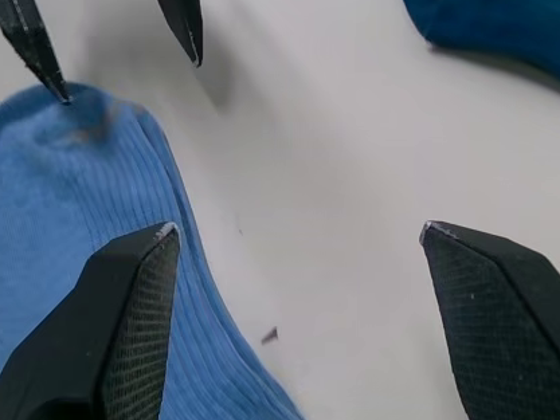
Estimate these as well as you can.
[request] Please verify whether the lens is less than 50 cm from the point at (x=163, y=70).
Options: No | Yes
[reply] Yes
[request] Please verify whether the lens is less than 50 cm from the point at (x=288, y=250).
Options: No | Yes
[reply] Yes
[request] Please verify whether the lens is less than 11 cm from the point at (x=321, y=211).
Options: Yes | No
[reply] No
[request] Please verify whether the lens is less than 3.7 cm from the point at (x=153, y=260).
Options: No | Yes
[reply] No
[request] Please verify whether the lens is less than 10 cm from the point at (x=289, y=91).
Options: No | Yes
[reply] No
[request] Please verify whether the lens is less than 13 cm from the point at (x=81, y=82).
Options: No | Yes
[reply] No
